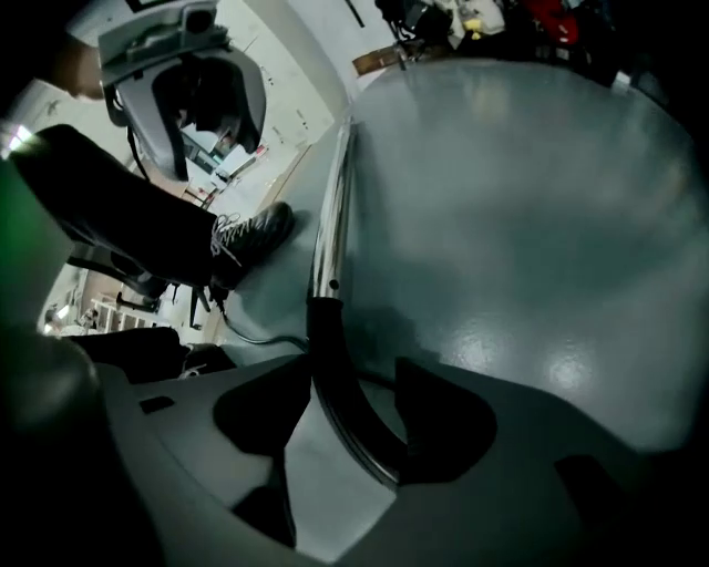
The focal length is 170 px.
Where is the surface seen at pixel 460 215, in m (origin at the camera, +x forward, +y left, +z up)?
(0.174, -0.133, 0.073)

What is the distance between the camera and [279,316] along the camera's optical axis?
0.829ft

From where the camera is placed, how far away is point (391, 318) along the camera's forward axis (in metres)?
0.169

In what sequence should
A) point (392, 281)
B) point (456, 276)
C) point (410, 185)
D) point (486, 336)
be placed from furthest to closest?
point (410, 185) → point (392, 281) → point (456, 276) → point (486, 336)

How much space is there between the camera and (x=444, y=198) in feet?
0.629

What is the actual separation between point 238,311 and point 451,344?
386 millimetres

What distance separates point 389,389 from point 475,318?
0.343 feet

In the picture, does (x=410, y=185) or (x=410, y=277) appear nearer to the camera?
(x=410, y=277)

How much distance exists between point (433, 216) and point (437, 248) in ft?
0.154

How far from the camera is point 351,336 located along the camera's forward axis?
0.596 ft

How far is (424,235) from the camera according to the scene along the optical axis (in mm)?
187

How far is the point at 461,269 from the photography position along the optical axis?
0.154 metres

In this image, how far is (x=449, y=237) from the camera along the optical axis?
17.2 cm

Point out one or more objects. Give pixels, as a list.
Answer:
- hose (329, 353)

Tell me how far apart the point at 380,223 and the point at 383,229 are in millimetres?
14

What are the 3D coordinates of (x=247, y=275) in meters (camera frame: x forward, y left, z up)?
(0.355, 0.238, 0.003)

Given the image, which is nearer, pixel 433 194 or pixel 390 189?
pixel 433 194

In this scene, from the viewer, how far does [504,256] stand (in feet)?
0.433
